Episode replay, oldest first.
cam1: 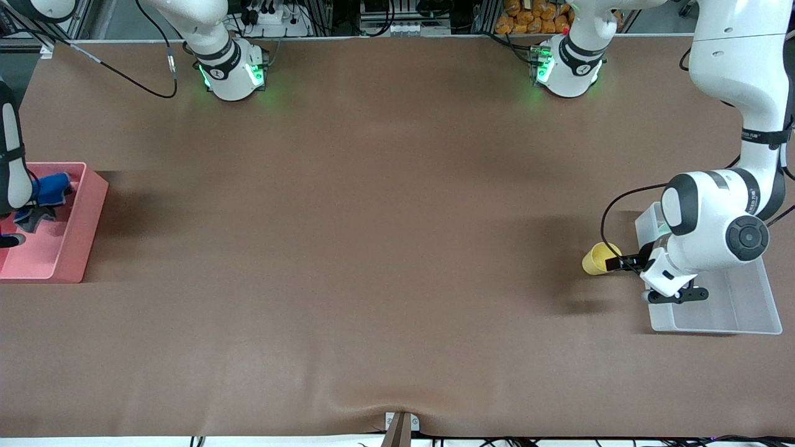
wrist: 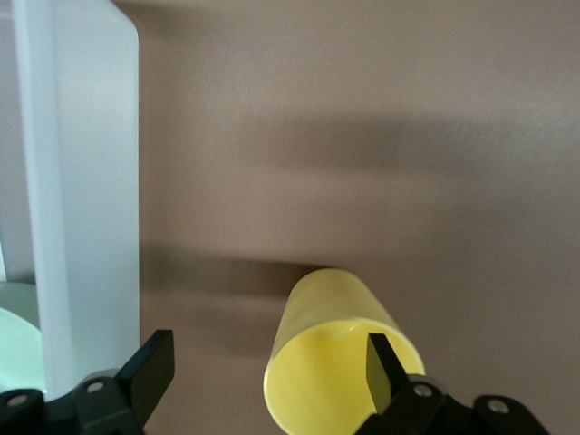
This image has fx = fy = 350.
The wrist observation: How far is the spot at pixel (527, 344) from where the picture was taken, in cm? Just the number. 25.2
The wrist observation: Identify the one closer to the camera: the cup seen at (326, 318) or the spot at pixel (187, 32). cup seen at (326, 318)
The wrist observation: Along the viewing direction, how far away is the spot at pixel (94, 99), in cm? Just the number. 15.5
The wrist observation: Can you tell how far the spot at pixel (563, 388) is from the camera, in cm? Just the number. 26.1
